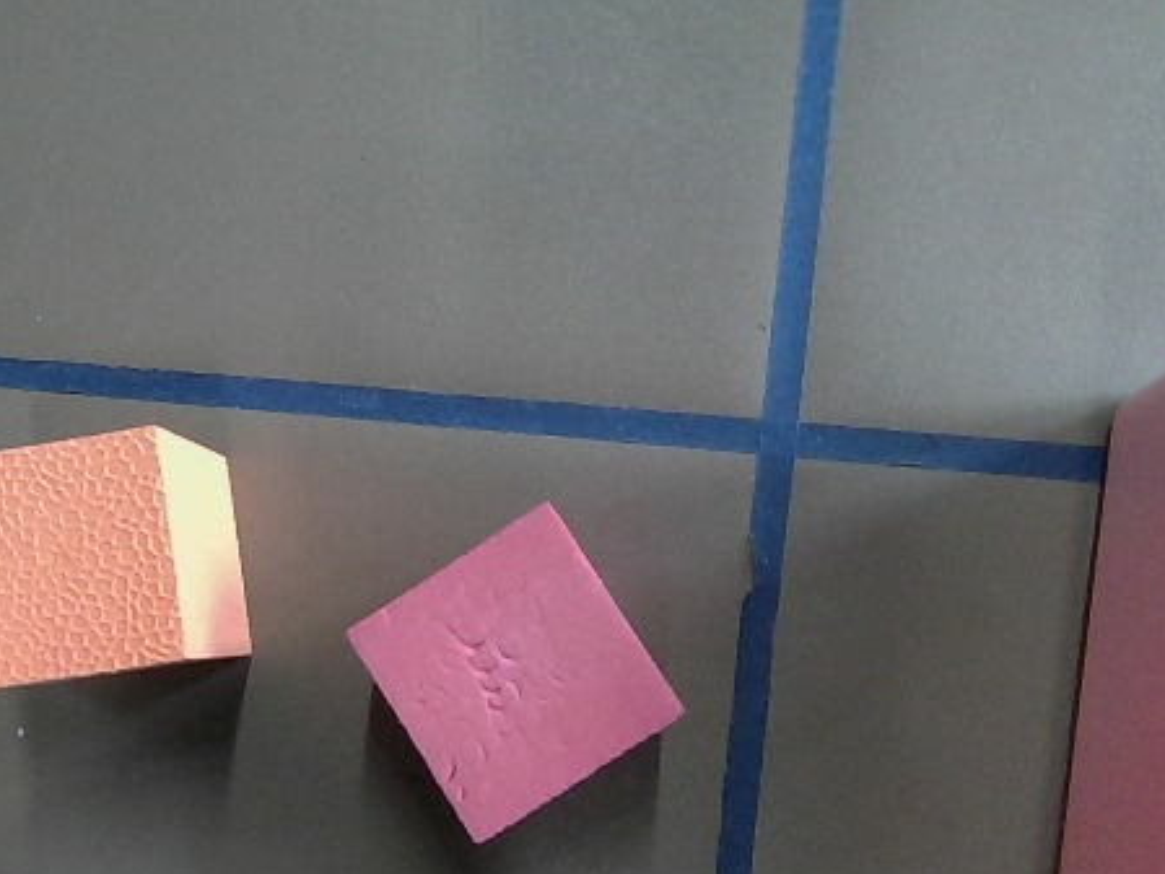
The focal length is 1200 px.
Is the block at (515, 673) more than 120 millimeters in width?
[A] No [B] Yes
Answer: [A]
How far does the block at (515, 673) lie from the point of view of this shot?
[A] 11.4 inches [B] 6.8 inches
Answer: [A]
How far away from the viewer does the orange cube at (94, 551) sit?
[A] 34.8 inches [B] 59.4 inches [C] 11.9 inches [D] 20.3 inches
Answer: [C]
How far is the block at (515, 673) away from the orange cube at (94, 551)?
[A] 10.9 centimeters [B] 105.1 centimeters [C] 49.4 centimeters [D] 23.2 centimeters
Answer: [A]
